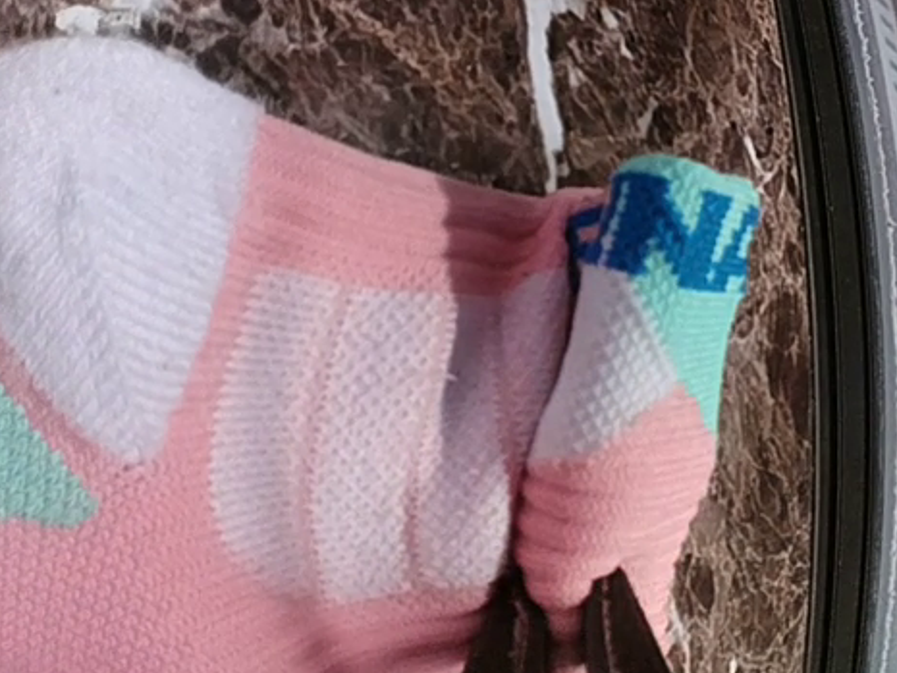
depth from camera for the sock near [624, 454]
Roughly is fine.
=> Roughly 3 inches
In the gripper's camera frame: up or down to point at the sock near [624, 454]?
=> Up
